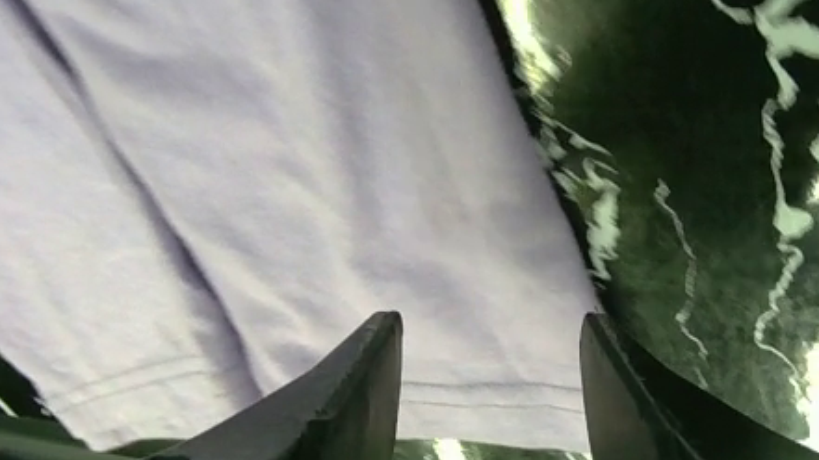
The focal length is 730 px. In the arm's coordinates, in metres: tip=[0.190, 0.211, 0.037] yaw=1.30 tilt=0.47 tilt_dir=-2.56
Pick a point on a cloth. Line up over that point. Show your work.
Cloth: pixel (223, 110)
Where the gripper would land: (538, 250)
Offset right in the image ≈ -0.082 m
Offset up in the image ≈ 0.027 m
Image right, in the arm's axes = (cos(yaw), sin(yaw)) = (cos(1.30), sin(1.30)) = (0.267, 0.964)
Image up, in the arm's axes = (-sin(yaw), cos(yaw)) = (-0.964, 0.267)
Move = offset right × image right + offset up × image up = -0.082 × (0.267, 0.964) + 0.027 × (-0.964, 0.267) = (-0.048, -0.072) m
Goal = tip + move = (0.190, 0.211) + (-0.048, -0.072) = (0.142, 0.139) m
Distance to move = √((-0.048)² + (-0.072)²) = 0.087 m
Already lined up (within 0.02 m)? 0.087 ≥ 0.02, so no
